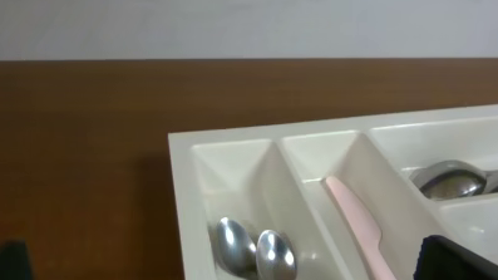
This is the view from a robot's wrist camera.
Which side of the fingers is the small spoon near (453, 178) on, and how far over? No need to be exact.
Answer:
right by 0.20m
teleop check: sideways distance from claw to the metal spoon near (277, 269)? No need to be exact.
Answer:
right by 0.03m
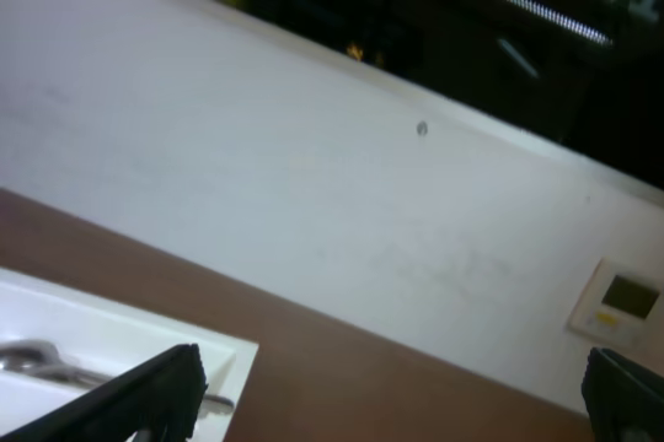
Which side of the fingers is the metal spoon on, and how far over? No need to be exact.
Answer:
left by 0.31m
